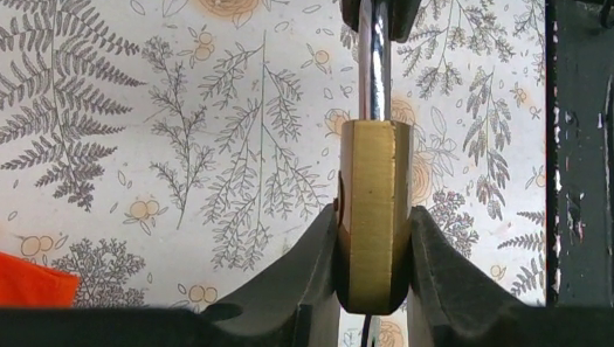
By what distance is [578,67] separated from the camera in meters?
0.352

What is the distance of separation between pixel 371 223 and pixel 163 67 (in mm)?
261

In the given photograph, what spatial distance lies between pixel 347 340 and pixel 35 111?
0.233 m

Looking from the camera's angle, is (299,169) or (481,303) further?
(299,169)

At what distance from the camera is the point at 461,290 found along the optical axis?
82 mm

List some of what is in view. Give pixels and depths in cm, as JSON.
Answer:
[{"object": "fern-print cloth", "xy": [62, 97], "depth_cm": 32.4}, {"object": "padlock", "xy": [374, 177], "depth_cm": 10.3}, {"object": "black base rail", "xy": [611, 157], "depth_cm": 34.7}]

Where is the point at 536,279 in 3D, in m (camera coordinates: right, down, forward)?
(0.159, 0.074, 0.333)

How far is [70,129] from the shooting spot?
32.2 cm

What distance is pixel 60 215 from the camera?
1.038 feet

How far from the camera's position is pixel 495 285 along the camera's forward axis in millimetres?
83

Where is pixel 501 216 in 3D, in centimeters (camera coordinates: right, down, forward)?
(13.5, 3.0, 33.6)

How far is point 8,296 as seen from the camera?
302 millimetres

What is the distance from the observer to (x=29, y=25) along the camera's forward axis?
327 millimetres

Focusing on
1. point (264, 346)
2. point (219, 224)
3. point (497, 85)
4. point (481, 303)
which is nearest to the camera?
point (264, 346)

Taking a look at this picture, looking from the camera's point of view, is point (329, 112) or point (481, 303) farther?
point (329, 112)

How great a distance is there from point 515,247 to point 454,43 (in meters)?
0.151

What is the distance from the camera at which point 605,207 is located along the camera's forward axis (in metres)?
0.342

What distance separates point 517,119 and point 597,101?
69mm
